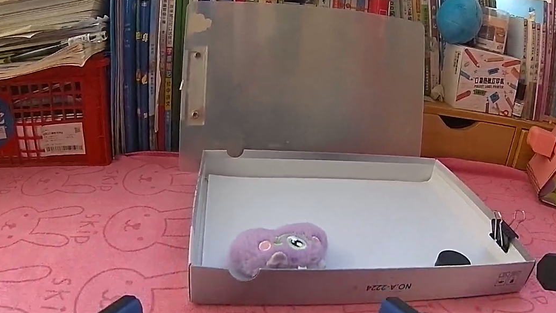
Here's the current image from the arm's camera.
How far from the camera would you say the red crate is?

450 mm.

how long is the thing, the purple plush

83 mm.

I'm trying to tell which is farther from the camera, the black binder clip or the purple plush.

The black binder clip.

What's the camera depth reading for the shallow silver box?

284 mm.

